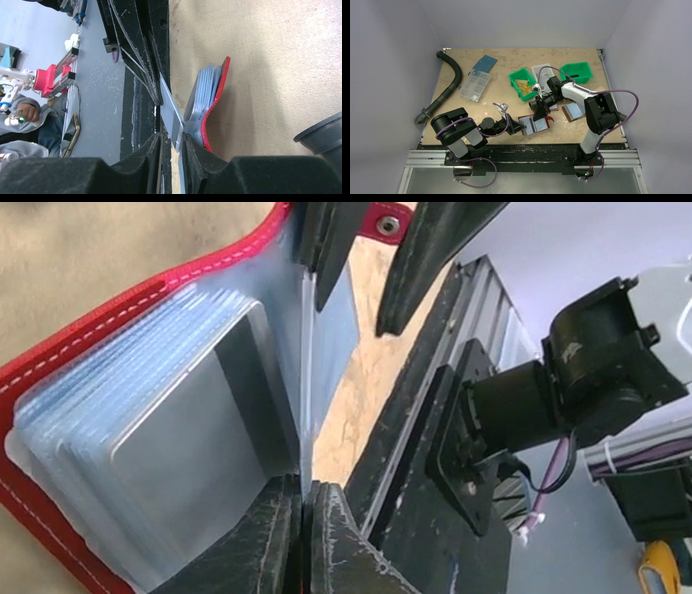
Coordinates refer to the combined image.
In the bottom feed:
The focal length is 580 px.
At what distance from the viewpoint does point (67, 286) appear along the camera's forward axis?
0.669 ft

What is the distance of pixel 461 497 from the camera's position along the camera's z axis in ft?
1.288

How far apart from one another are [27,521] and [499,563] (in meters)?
0.349

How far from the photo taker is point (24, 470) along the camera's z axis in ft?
0.399

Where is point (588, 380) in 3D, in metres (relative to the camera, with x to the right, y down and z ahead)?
(0.156, -0.011, 0.374)

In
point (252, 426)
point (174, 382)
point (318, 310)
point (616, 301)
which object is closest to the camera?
point (174, 382)

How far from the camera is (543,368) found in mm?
427

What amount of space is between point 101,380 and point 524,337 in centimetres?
64.9

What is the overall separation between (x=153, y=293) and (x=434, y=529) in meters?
0.267

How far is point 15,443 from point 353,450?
21.8 centimetres

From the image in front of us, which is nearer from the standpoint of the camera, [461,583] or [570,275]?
[461,583]

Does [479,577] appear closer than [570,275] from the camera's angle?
Yes

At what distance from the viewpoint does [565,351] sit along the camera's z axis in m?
0.393

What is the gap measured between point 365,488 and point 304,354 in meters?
0.173

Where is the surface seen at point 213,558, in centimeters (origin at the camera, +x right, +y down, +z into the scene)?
(-2.1, 2.5, 9.1)

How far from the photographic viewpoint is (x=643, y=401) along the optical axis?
367mm

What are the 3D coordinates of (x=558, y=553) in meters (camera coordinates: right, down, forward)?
(0.192, 0.141, 0.528)

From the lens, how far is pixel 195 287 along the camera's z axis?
14.4cm

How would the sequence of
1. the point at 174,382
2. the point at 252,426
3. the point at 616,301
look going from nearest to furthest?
the point at 174,382, the point at 252,426, the point at 616,301

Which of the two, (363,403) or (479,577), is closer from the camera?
(363,403)

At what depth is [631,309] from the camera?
370 millimetres

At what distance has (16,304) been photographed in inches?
7.31

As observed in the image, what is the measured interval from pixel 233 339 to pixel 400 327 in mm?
47
